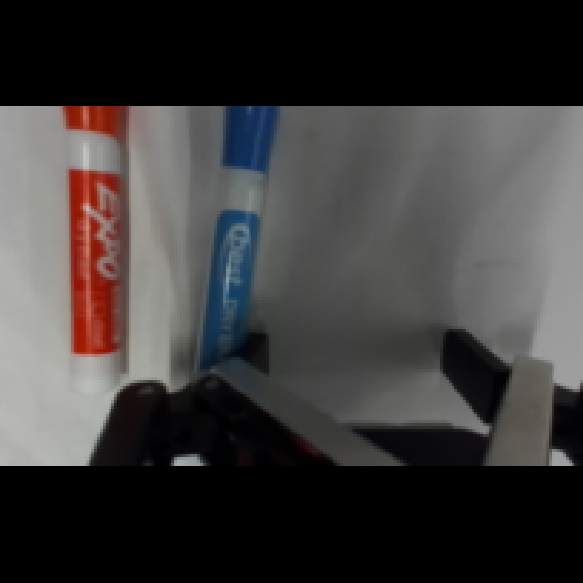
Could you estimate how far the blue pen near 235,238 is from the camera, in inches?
About 4.7 inches.
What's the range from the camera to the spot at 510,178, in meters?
It's about 0.136 meters away.
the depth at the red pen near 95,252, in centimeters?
Looks like 11.1 centimeters.
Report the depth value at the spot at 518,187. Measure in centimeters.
Its depth is about 13.7 centimeters.
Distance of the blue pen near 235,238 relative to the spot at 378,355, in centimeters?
~7.9 centimeters
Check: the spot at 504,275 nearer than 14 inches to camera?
Yes
